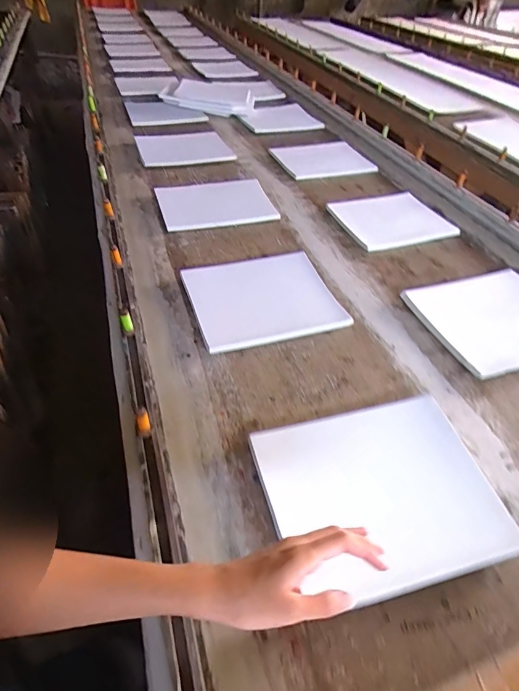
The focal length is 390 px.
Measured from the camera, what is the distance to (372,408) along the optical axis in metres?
0.560

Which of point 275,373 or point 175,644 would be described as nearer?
point 175,644

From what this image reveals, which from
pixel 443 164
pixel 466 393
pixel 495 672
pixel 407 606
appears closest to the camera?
pixel 495 672

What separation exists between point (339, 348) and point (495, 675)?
42.9cm

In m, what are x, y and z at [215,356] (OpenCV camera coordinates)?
(-0.072, 0.019, 0.634)

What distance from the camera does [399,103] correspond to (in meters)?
1.787

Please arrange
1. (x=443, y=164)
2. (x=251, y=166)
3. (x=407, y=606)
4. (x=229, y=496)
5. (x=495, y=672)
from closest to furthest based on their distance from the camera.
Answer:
(x=495, y=672) < (x=407, y=606) < (x=229, y=496) < (x=251, y=166) < (x=443, y=164)

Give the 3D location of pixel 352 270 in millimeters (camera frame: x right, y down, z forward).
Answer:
(194, -158, 818)

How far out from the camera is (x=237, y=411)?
56.6 centimetres

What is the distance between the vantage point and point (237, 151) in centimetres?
123.3

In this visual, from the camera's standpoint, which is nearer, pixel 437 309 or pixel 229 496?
pixel 229 496

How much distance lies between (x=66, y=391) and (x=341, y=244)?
1.427m

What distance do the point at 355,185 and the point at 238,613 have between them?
1064 mm

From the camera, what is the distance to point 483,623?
0.396 meters

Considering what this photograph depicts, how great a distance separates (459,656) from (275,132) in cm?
149.5

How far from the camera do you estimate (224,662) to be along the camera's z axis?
0.367m

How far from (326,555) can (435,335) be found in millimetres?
490

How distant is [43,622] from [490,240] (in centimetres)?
105.1

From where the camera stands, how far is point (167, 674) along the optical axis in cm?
33.7

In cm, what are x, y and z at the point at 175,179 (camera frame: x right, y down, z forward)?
(-23.5, -46.5, 109.2)

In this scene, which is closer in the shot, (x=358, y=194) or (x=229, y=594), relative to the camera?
(x=229, y=594)

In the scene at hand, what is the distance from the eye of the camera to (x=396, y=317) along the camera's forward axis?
727 mm

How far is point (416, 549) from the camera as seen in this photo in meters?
0.424
